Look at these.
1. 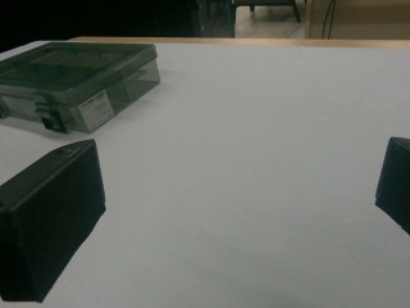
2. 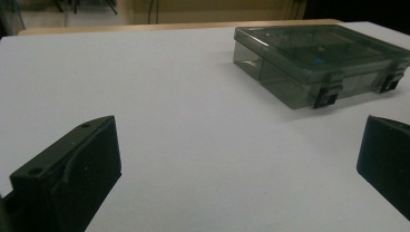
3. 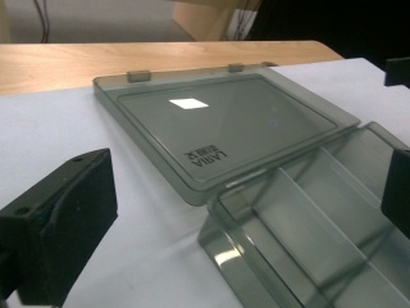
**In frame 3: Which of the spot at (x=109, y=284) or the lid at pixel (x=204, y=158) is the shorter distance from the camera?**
spot at (x=109, y=284)

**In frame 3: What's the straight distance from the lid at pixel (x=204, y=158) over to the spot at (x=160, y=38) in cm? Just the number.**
188.8

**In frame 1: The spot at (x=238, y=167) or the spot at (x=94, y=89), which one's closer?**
spot at (x=238, y=167)

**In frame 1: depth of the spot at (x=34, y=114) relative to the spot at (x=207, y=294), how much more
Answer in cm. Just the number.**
17.1

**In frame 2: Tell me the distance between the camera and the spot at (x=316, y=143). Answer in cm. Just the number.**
21.2

